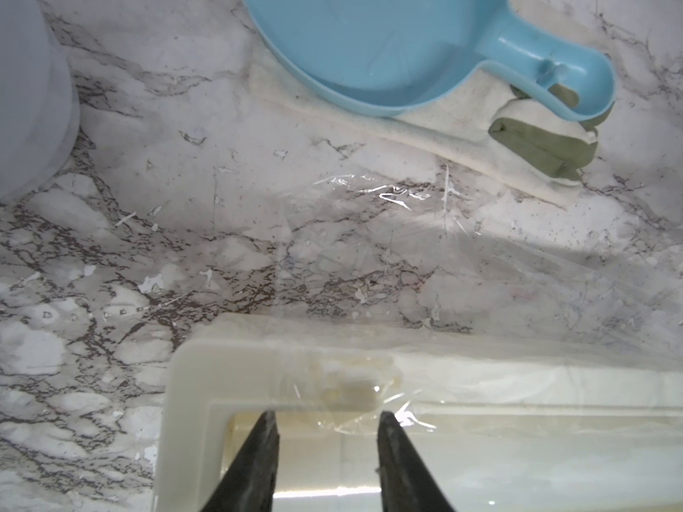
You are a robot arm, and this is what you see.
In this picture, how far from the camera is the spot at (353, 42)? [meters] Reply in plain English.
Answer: The spot at (353, 42) sits 0.173 meters from the camera.
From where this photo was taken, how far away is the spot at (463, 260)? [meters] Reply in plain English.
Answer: The camera is separated from the spot at (463, 260) by 0.209 meters.
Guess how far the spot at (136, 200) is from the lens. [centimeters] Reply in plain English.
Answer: Looking through the camera, the spot at (136, 200) is about 14.6 centimeters away.
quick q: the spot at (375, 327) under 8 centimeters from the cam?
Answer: Nope.
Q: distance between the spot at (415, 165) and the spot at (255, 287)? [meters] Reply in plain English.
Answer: The straight-line distance between the spot at (415, 165) and the spot at (255, 287) is 0.128 meters.
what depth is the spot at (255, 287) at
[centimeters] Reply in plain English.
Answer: Looking through the camera, the spot at (255, 287) is about 16.5 centimeters away.
